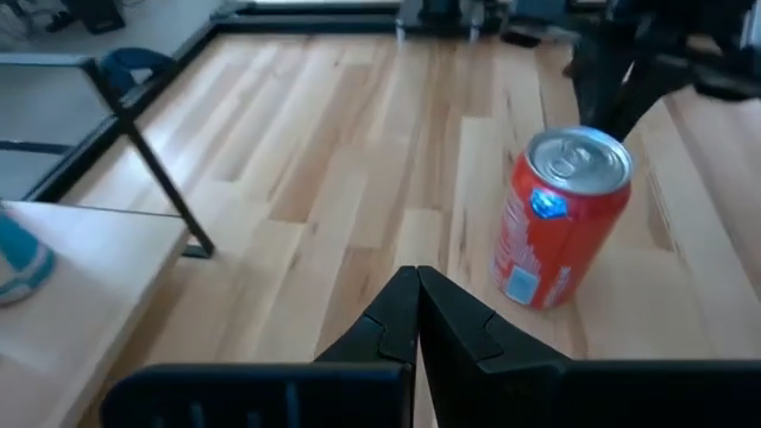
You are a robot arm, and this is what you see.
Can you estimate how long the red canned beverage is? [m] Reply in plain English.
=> I'd say 0.128 m.
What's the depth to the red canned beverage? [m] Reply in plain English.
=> 0.205 m or so.
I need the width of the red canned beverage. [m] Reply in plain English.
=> Close to 0.059 m.
